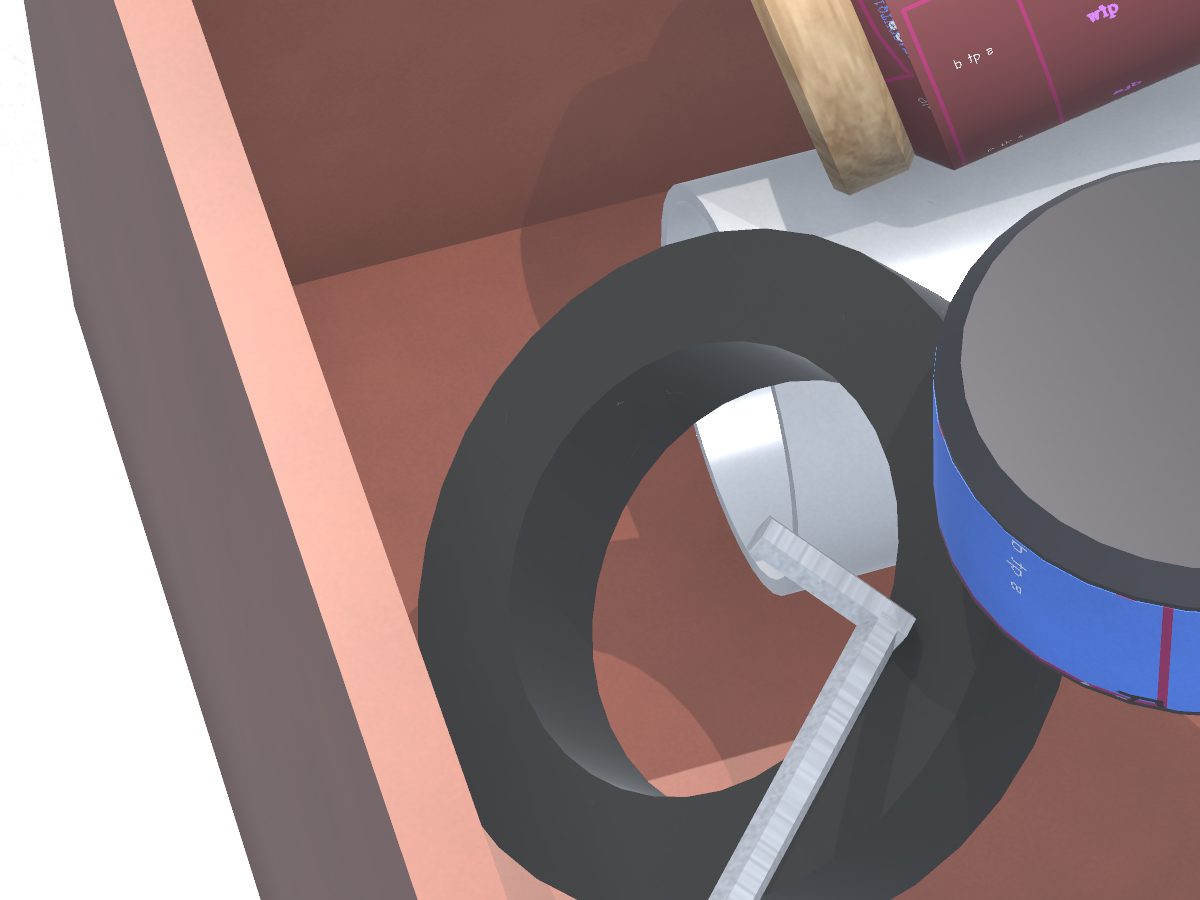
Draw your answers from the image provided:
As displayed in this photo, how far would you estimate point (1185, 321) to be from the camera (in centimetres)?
63.9

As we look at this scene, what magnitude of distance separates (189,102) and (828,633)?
245mm

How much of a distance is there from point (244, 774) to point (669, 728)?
9.3cm

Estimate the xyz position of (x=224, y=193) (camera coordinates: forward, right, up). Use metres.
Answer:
(0.604, -0.052, 0.036)

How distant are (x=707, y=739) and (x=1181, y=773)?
88mm

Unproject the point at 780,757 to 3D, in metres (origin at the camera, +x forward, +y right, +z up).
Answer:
(0.803, 0.034, -0.057)

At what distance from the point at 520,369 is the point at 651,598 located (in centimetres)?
10.2

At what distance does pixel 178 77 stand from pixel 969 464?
0.127m

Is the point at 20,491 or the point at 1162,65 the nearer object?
the point at 1162,65

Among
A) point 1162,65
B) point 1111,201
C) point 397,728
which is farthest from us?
point 1162,65

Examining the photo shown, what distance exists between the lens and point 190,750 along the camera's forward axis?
0.808 metres

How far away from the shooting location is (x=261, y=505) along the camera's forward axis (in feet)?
1.980

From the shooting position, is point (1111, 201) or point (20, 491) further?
point (20, 491)

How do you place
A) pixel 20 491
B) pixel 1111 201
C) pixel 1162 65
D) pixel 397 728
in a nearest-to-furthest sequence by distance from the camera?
pixel 397 728, pixel 1111 201, pixel 1162 65, pixel 20 491

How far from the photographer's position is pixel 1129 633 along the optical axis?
622 mm

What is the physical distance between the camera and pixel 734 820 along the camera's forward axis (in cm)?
68.4

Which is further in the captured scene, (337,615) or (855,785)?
(855,785)

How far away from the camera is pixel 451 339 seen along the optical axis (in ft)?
2.816

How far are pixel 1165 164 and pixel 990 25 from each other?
0.056 metres

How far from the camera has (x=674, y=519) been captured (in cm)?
83.4

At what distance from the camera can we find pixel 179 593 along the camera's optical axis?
2.593 ft

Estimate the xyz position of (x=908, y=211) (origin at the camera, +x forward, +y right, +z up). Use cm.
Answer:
(74.9, 5.3, 4.1)

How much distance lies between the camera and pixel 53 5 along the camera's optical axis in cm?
72.8
